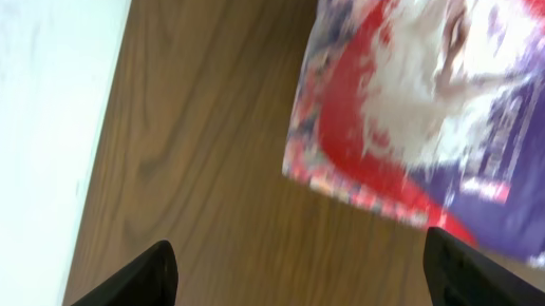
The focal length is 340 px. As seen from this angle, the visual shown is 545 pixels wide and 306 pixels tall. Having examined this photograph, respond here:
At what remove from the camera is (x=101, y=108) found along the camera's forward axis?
33.2cm

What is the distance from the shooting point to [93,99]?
1.052 ft

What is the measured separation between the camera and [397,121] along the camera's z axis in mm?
137

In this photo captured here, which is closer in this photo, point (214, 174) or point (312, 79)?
point (312, 79)

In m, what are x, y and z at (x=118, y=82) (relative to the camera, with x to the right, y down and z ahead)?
(-0.141, -0.065, 0.321)

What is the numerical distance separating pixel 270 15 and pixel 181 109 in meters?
0.107

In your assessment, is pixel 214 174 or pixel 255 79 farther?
pixel 214 174

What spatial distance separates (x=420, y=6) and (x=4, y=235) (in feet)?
1.217

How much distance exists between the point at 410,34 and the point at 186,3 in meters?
0.197

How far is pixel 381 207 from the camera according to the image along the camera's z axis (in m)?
0.152

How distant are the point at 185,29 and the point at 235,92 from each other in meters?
0.071

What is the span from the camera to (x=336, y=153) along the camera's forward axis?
6.11 inches

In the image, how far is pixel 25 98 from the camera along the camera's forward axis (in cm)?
27.5

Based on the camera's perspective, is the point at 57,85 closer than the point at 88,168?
Yes

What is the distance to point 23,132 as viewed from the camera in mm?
286

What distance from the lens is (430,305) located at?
194 mm

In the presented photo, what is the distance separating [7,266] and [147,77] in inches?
8.69

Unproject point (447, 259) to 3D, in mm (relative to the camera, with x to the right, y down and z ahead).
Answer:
(42, 25, 81)

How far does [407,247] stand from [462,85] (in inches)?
4.31

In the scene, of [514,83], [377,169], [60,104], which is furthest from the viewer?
[60,104]

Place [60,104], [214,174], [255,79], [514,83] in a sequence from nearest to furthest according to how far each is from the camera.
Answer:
[514,83] → [255,79] → [214,174] → [60,104]

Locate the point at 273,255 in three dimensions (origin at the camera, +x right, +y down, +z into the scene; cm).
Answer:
(0.1, 7.3, 24.8)

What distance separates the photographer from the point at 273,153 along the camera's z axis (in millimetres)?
239
